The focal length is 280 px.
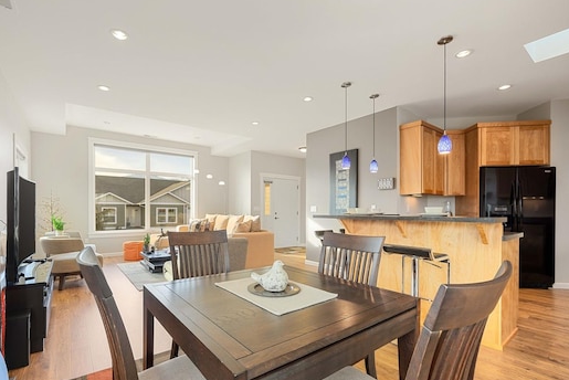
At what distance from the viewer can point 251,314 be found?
104 centimetres

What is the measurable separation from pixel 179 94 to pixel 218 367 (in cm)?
379

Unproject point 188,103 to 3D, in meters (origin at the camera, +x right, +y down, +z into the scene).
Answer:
(-1.43, -1.26, 4.16)

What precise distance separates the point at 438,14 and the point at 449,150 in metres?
1.41

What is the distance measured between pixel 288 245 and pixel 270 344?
25.0 feet

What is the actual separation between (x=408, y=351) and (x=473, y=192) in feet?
14.5

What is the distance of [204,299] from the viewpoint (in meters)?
1.19

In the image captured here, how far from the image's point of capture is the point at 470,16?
2.41 metres

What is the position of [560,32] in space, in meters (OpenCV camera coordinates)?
(2.56, -1.45, 2.85)

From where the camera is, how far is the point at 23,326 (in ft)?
6.16

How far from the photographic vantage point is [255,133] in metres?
5.90

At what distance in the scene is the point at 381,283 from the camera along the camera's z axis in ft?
10.0

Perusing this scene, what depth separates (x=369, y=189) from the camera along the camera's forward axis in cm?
476

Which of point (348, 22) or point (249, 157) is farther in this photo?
point (249, 157)

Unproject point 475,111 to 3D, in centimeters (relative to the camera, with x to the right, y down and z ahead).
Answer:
(310, -126, 483)

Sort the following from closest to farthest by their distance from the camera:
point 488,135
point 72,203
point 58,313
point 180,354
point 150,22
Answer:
point 180,354 < point 150,22 < point 58,313 < point 488,135 < point 72,203

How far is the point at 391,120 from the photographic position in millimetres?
4517

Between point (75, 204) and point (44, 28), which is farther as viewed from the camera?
point (75, 204)

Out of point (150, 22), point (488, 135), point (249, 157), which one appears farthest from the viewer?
point (249, 157)

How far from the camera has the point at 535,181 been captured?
432 cm

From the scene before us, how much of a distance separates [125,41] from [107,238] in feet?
16.6

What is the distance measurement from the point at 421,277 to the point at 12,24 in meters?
4.30
